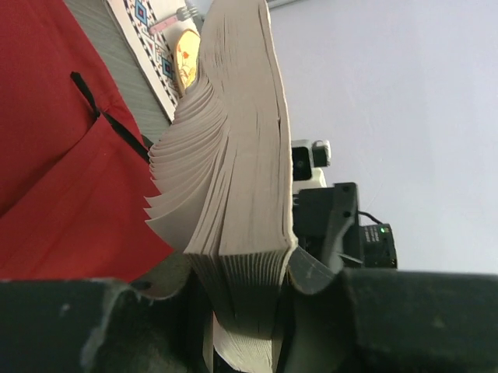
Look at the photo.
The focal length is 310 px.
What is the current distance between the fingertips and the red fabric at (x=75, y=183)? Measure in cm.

That's about 19.6cm.

